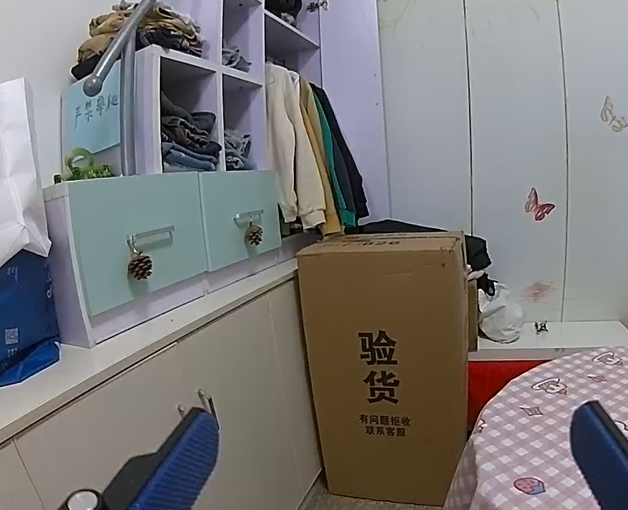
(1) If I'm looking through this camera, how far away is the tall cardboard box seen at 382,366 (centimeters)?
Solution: 114.6cm from the camera.
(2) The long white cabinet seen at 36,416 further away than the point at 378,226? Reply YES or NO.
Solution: NO
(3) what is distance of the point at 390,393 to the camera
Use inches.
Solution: That's 45.4in.
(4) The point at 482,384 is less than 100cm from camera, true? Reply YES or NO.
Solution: NO
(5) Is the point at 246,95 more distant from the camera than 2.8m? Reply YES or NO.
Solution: NO
